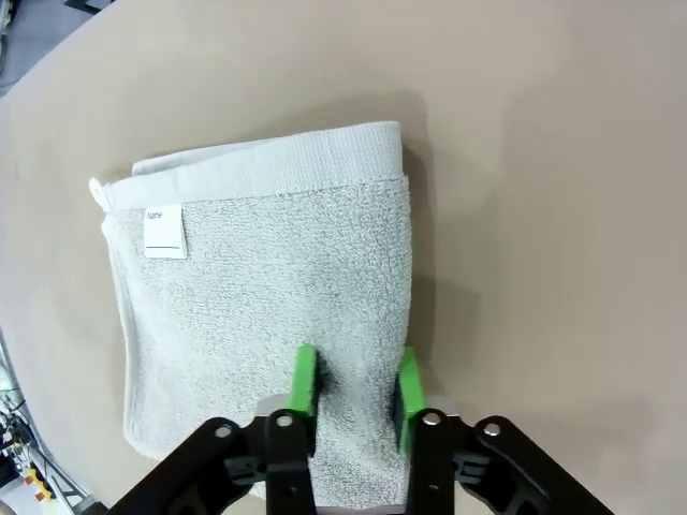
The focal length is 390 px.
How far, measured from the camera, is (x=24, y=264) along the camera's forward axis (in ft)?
1.115

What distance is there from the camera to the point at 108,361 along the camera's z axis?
281 mm

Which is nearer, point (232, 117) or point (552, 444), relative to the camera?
point (552, 444)

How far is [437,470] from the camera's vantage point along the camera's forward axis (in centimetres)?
8.1

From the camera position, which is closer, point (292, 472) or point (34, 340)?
point (292, 472)

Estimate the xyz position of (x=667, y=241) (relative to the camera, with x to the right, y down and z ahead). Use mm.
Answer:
(116, -9, 106)

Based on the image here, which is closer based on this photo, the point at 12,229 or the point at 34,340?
the point at 12,229

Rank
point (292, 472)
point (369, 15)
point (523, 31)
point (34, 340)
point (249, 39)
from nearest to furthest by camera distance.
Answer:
point (292, 472) → point (523, 31) → point (369, 15) → point (249, 39) → point (34, 340)

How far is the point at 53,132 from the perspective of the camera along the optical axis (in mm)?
251

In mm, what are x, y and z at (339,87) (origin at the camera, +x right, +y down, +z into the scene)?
(-2, -72, 145)

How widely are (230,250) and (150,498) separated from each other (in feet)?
0.335

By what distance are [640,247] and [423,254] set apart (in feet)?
0.277

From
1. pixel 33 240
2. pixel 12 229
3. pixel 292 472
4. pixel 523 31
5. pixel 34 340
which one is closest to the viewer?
pixel 292 472

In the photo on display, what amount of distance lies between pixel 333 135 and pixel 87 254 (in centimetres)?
24.0

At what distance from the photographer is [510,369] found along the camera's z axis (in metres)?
0.143

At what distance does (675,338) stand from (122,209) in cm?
27.2

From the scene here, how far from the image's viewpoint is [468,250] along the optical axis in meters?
0.140

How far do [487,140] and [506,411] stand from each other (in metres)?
0.110

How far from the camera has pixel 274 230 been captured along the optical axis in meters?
0.142

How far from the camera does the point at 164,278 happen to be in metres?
0.178

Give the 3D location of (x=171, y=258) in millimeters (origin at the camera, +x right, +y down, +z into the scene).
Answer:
(-84, -5, 175)

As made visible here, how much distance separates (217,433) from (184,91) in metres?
0.169

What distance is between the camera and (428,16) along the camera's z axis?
123 millimetres
